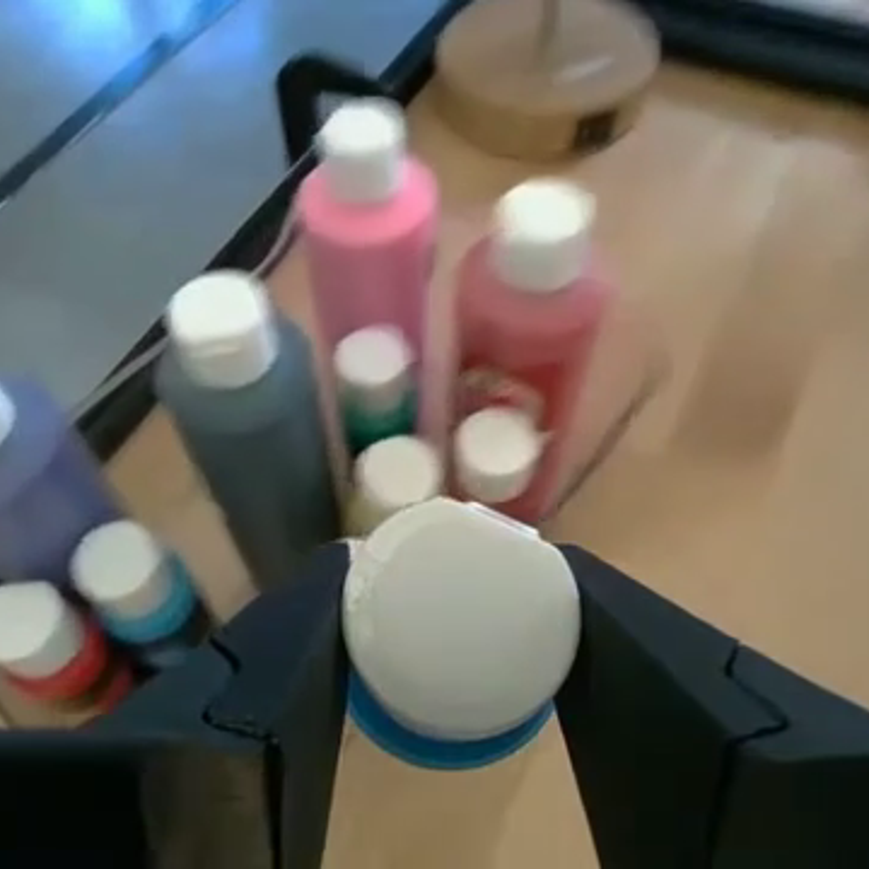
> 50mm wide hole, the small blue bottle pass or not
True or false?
True
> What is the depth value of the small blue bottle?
85mm
